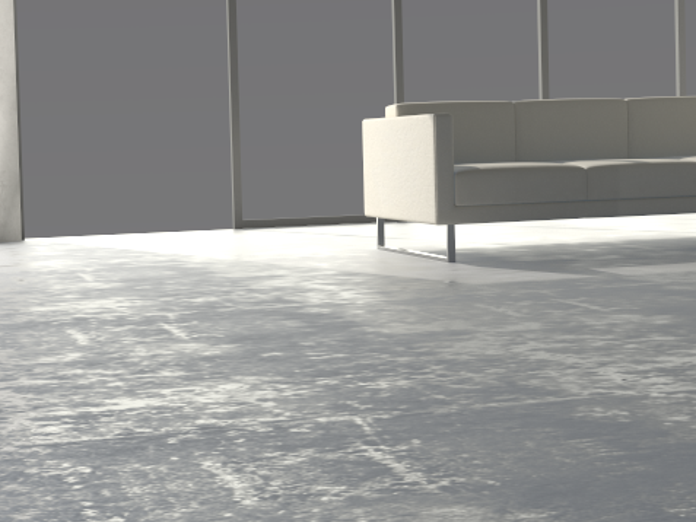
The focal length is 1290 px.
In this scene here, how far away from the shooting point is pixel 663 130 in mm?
6158

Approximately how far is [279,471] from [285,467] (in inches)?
1.0

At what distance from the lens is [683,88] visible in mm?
8450

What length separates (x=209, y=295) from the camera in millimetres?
4232

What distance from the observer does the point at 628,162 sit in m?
5.45

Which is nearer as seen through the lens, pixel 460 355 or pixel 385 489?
pixel 385 489

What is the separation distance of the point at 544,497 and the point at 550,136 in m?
4.30

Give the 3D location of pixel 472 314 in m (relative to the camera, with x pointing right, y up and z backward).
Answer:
(0.34, -0.15, -3.67)

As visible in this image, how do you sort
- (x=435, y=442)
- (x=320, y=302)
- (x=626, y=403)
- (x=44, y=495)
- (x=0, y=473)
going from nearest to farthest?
(x=44, y=495)
(x=0, y=473)
(x=435, y=442)
(x=626, y=403)
(x=320, y=302)

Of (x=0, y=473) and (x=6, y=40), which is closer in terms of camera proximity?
(x=0, y=473)

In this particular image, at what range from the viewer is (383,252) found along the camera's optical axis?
5.72m

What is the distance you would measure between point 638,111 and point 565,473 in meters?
4.41

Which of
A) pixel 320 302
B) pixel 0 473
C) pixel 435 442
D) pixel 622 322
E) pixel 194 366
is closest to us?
pixel 0 473

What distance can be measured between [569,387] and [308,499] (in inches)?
36.6

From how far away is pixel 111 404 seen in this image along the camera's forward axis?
246 centimetres

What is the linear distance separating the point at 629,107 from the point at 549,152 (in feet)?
1.50

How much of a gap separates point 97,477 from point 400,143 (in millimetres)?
3685

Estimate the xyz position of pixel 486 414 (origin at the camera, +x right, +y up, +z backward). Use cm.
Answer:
(24, -27, -234)

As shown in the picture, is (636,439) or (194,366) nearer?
(636,439)

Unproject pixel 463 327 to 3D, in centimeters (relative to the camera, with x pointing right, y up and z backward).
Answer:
(29, -17, -342)

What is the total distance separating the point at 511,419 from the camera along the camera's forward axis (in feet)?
7.55

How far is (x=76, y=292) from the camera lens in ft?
14.4

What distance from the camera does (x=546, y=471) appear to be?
1944 mm
